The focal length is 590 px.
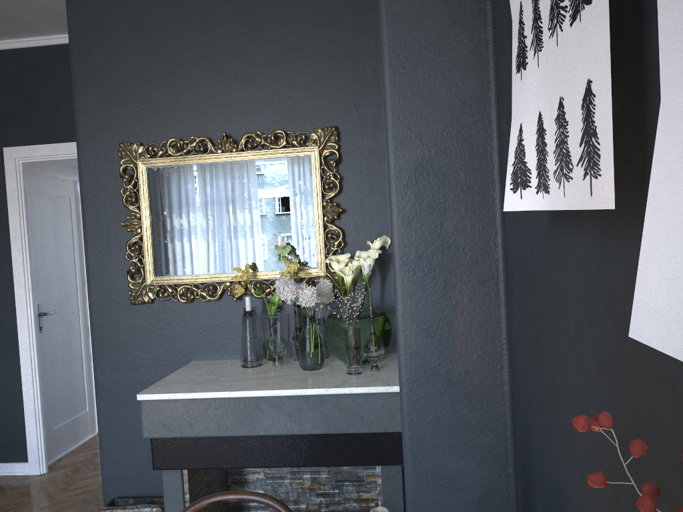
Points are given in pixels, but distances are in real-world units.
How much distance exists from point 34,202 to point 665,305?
467 cm

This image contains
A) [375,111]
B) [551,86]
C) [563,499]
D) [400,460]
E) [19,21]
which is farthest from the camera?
[19,21]

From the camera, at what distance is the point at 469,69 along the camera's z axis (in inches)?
62.2

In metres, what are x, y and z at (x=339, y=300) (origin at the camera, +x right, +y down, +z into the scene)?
(-0.01, 0.16, 2.75)

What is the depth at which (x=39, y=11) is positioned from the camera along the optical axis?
3.59 m

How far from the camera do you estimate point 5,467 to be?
4162mm

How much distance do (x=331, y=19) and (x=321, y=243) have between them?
102cm

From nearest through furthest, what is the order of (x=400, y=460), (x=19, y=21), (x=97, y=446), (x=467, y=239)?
(x=467, y=239), (x=400, y=460), (x=19, y=21), (x=97, y=446)

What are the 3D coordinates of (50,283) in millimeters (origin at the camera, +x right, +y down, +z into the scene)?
(-2200, 138, 4470)

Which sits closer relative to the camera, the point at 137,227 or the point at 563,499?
the point at 563,499

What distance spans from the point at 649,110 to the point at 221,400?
187 cm

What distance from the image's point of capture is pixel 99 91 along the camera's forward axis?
2.82 m

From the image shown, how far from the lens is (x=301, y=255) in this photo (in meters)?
2.74

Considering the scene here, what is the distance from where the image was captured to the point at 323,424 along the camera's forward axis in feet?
7.11

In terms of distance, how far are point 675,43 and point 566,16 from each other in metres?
0.25

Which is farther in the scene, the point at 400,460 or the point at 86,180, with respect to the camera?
the point at 86,180

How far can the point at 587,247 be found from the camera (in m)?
0.88

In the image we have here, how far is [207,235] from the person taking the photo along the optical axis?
2778mm

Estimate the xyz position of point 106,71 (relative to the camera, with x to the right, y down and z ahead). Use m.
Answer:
(-1.12, -0.92, 2.81)

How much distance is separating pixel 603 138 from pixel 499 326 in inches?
44.8

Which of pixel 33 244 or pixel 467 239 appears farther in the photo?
pixel 33 244

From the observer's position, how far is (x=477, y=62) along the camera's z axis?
1.58 m

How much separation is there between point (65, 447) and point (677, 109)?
500 cm
